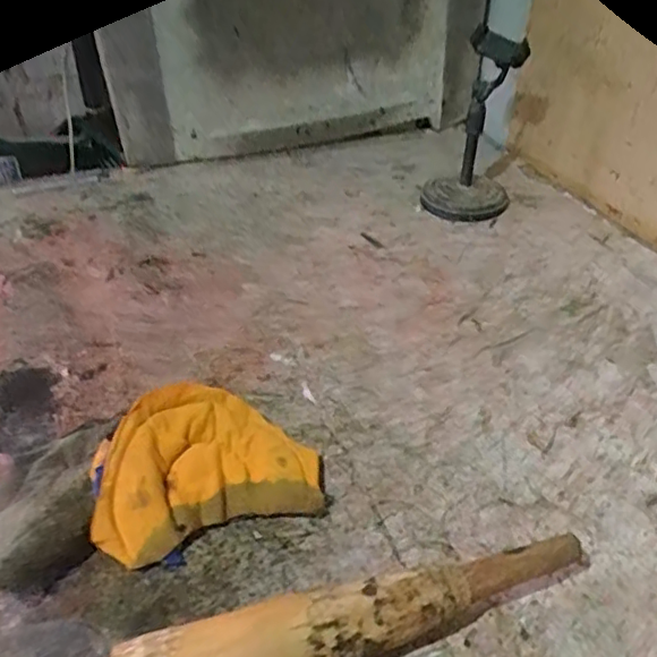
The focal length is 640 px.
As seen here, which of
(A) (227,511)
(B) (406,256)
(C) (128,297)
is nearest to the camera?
(A) (227,511)

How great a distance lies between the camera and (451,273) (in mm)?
719

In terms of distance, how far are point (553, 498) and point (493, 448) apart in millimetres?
60

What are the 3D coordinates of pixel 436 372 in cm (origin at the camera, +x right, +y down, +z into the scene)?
(9.9, 4.0, 58.4)

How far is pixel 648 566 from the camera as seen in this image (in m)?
0.427

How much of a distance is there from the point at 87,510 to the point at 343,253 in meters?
0.426

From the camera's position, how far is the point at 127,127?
975 millimetres

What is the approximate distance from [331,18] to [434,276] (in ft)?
1.455

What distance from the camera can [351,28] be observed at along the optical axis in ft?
3.062

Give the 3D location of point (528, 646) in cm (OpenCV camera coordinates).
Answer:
(12.0, 19.1, 38.5)

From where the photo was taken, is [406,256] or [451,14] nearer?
[406,256]

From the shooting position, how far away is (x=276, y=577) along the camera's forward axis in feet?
1.371

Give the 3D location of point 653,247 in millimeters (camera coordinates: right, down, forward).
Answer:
(381, -95, 753)

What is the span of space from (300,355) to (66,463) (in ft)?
0.738

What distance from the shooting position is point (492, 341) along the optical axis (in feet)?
2.029

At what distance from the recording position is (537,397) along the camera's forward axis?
1.822 feet

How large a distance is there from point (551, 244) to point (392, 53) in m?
0.417

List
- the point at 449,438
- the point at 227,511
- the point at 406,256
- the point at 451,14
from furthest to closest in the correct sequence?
the point at 451,14, the point at 406,256, the point at 449,438, the point at 227,511

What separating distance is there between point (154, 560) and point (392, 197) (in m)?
0.579

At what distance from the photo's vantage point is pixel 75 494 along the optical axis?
41.5 cm

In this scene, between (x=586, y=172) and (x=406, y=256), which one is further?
(x=586, y=172)

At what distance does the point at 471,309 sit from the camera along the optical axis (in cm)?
65.8

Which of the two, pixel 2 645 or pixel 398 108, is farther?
pixel 398 108
